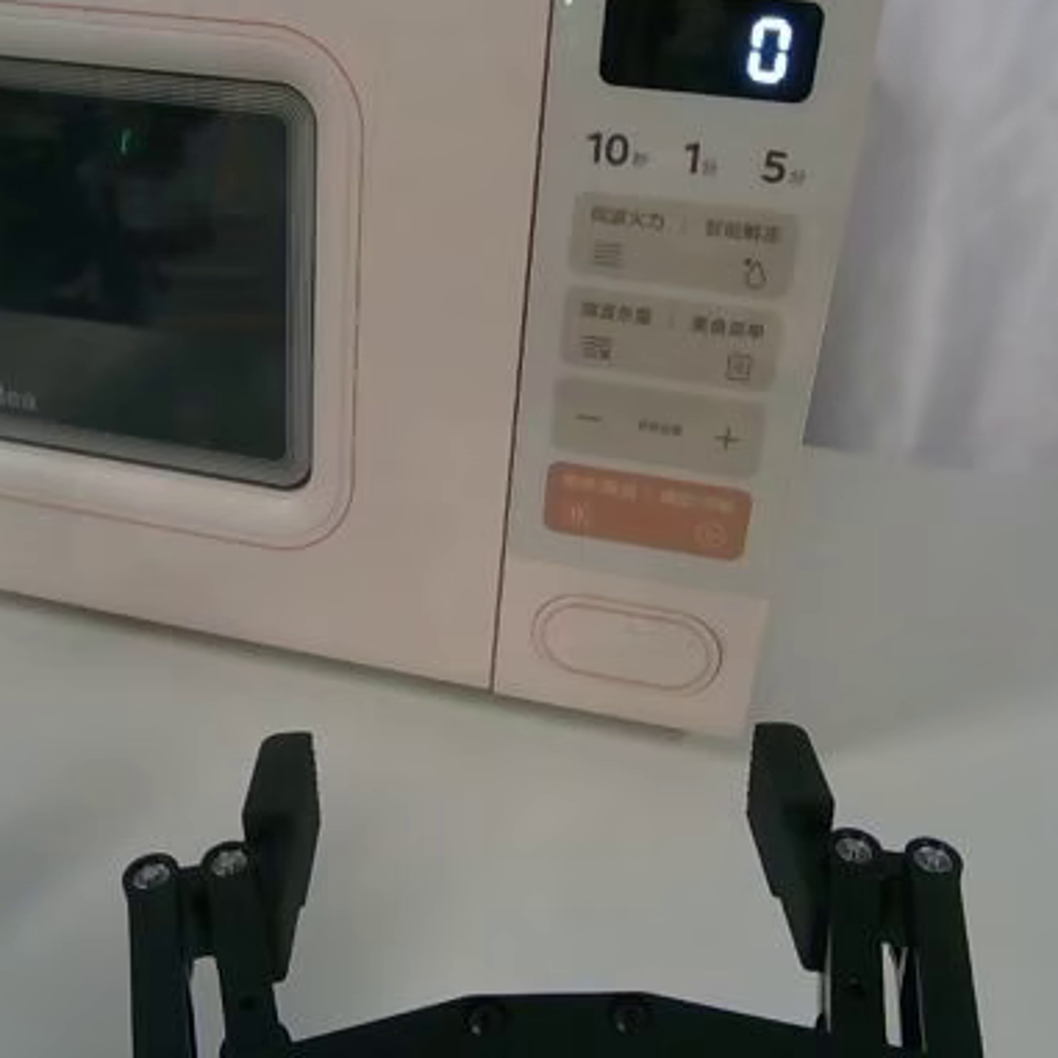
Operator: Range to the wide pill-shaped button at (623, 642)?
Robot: 339 mm
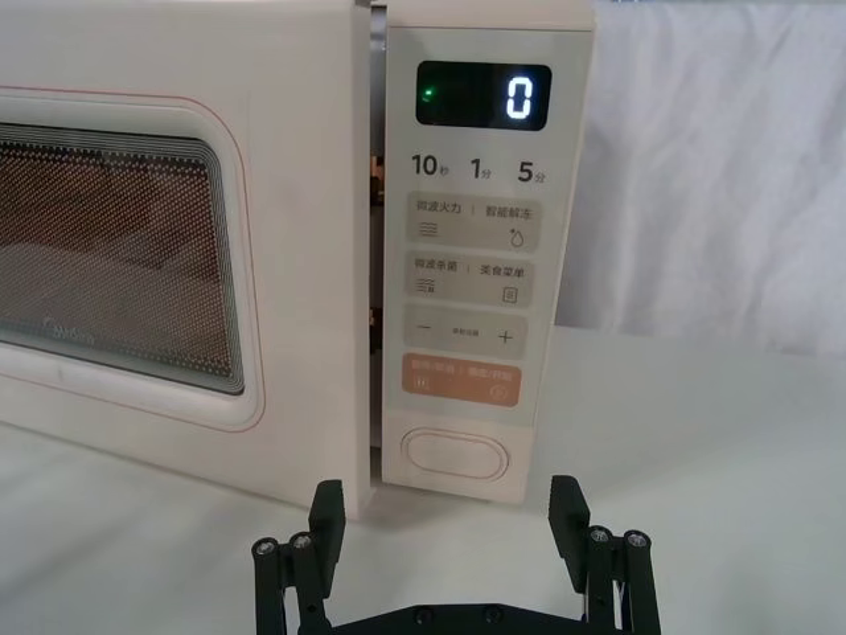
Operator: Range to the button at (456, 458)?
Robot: 282 mm
